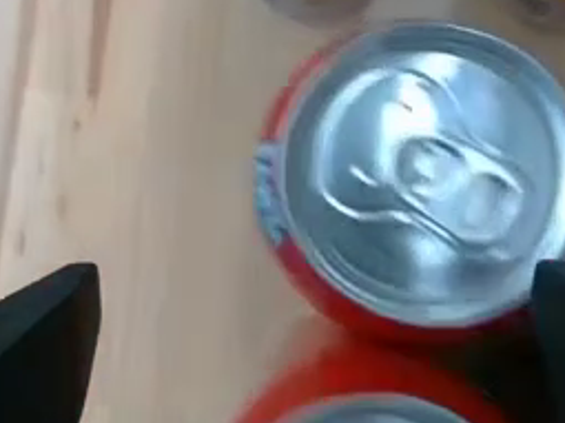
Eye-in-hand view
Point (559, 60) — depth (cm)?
24.9
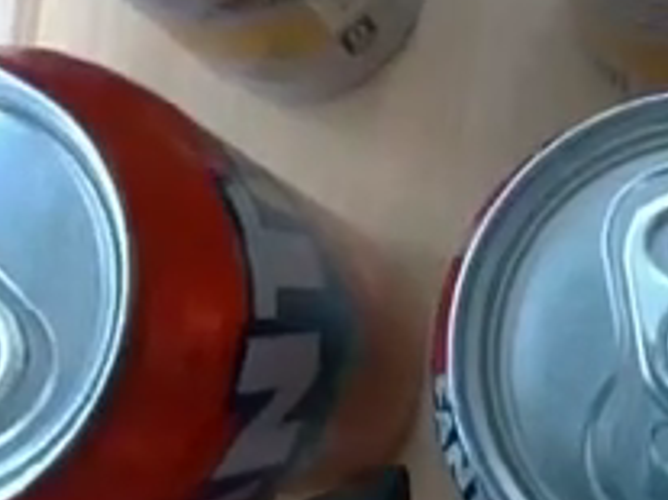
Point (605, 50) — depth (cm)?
20.1
